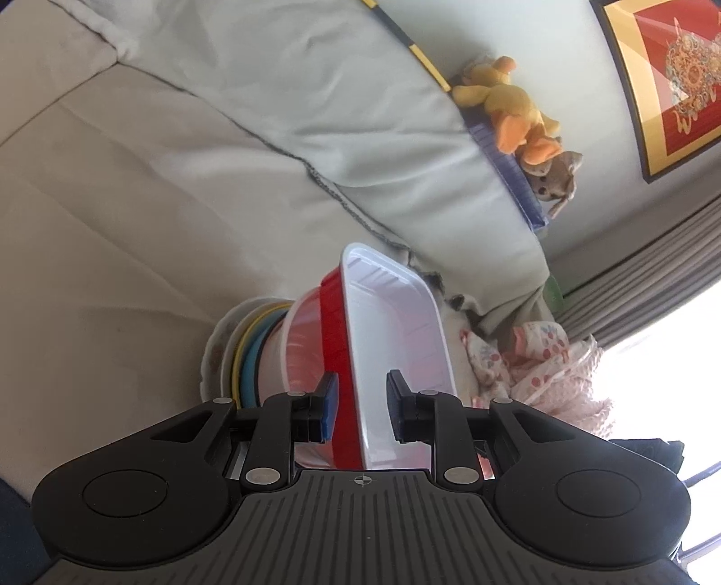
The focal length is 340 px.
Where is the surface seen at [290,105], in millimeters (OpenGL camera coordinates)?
(-118, 317, -484)

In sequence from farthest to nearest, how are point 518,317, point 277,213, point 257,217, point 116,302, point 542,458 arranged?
point 518,317
point 277,213
point 257,217
point 116,302
point 542,458

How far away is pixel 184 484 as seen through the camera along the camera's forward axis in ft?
0.17

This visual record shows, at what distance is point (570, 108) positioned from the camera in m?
0.70

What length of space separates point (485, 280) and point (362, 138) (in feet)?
1.65

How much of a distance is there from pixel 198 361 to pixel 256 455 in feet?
0.78

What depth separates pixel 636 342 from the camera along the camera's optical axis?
0.82 meters

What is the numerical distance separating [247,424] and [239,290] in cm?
27.3

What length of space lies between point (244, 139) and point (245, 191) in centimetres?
11.2

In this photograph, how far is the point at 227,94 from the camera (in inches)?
17.48

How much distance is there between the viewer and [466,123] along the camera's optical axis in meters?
0.55

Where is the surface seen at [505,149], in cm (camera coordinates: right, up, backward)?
(25.9, 26.7, -52.8)

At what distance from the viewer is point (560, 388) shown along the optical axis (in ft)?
2.22

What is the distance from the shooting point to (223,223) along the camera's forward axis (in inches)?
13.97

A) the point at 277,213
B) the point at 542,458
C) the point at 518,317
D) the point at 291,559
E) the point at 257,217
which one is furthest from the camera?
the point at 518,317

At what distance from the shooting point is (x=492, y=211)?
70.5 cm

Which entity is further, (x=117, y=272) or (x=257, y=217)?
(x=257, y=217)

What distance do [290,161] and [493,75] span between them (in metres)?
0.48

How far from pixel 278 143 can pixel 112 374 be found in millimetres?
436

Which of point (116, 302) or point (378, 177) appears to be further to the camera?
point (378, 177)

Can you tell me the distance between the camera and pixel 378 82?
0.47 m

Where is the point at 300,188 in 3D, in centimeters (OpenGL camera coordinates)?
(-9.8, 17.2, -50.9)

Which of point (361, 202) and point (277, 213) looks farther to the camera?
point (361, 202)
